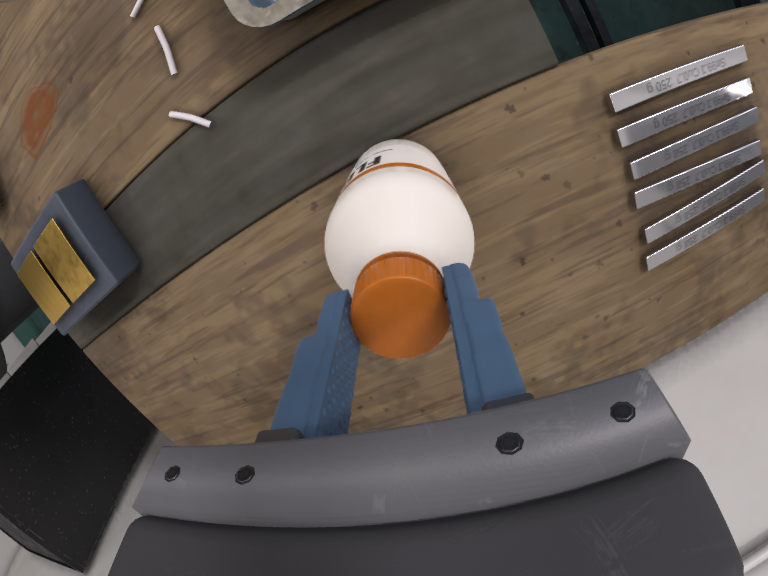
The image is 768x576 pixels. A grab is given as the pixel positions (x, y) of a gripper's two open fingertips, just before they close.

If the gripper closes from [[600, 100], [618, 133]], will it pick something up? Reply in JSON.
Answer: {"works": false, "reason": "slips"}

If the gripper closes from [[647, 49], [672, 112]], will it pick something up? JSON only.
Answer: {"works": false, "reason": "blocked"}

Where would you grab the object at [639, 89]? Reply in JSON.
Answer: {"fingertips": [[669, 59], [681, 91]]}

